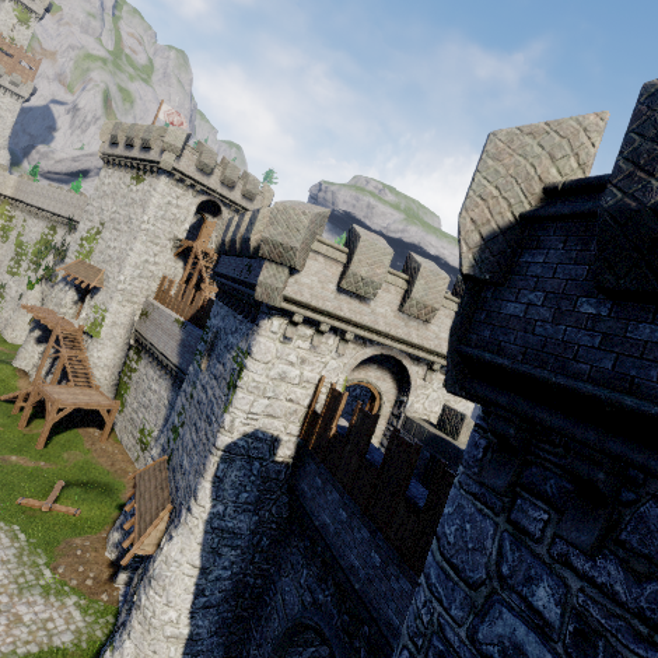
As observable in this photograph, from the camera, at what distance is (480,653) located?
4.50m

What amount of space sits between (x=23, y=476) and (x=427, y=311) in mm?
24673

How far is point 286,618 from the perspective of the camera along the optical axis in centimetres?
1429

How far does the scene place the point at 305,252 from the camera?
14132mm

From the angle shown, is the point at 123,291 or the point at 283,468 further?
the point at 123,291

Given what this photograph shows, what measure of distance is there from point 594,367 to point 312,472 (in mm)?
11952

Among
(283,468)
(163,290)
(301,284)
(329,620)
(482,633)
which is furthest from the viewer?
(163,290)

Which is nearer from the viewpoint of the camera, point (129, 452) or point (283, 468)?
point (283, 468)

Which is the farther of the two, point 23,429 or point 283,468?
point 23,429

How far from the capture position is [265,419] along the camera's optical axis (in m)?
15.3

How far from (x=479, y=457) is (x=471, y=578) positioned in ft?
4.12

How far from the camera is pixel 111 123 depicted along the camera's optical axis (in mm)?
40239

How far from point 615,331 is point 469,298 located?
6.07 ft

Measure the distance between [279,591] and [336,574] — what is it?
430 centimetres

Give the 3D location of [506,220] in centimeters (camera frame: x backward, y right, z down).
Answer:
(-502, 208, -127)

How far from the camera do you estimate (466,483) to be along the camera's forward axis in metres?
5.27

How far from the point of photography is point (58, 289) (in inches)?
1603

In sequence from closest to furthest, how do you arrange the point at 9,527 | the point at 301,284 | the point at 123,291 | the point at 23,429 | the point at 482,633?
the point at 482,633
the point at 301,284
the point at 9,527
the point at 23,429
the point at 123,291

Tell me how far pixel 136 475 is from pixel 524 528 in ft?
66.6

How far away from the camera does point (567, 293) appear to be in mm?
4195

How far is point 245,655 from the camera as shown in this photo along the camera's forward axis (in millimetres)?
15851

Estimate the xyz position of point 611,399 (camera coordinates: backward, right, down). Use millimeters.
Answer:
(-3481, 2283, 566)

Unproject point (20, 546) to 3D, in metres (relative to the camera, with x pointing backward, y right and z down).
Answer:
(-21.45, -13.48, 9.52)
